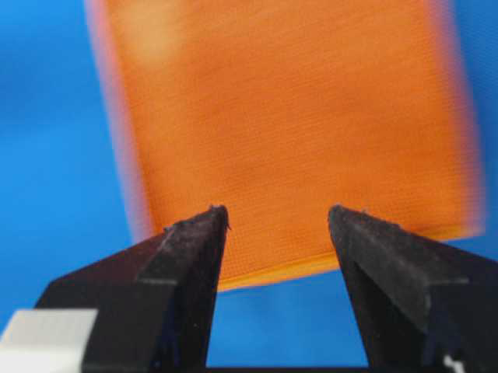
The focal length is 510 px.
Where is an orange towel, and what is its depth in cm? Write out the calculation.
Location: (277, 110)
Edges: (128, 152), (460, 84)
Span in the image = sqrt((460 - 128)**2 + (152 - 84)**2) = 339 px
Real span ~ 14.9 cm
Distance from the camera = focal length * real span / span in the image = 510 * 14.9 / 339 = 22.4 cm
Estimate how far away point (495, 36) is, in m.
0.199
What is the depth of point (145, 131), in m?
0.236
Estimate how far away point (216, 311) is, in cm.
23.3
